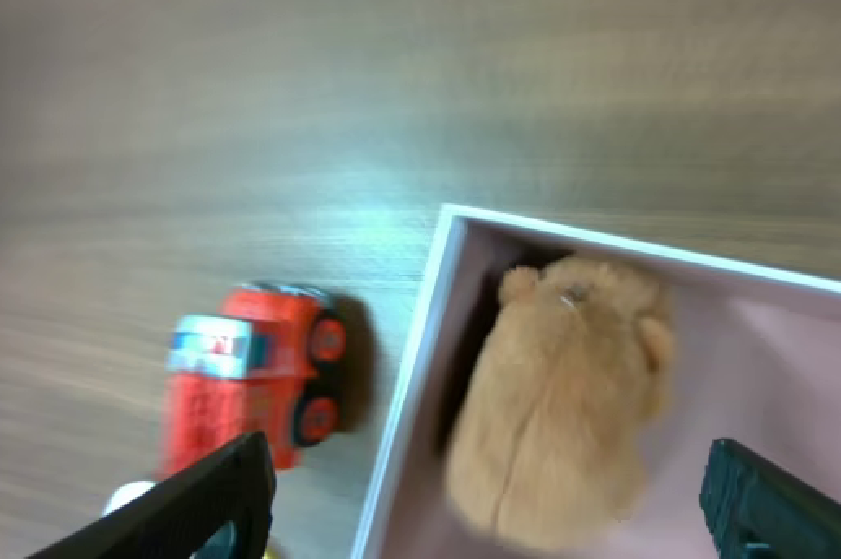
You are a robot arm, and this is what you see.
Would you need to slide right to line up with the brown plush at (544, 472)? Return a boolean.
true
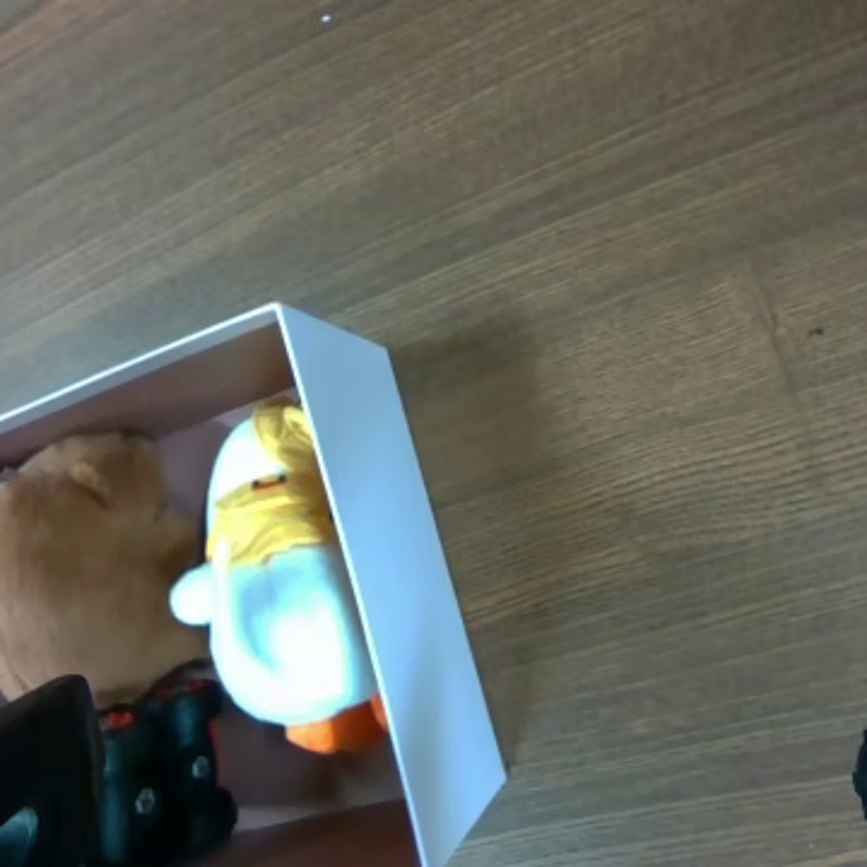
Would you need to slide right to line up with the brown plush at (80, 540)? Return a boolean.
false
